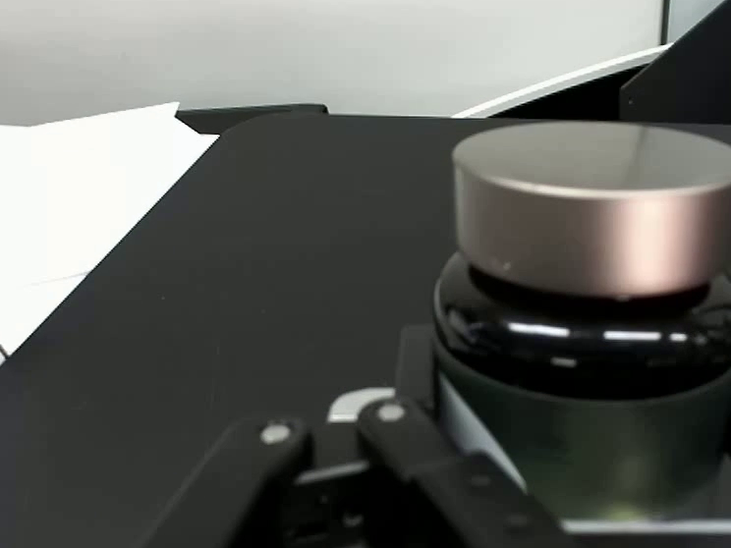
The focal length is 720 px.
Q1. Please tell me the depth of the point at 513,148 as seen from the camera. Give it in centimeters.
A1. approx. 14.3 centimeters

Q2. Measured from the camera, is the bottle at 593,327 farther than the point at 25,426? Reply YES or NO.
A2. NO

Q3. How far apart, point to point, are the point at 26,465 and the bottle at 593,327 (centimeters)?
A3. approx. 40.0 centimeters

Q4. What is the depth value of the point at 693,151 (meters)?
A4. approx. 0.135 meters

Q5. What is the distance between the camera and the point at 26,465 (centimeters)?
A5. approx. 43.2 centimeters

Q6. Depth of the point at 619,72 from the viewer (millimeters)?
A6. approx. 1168 millimeters

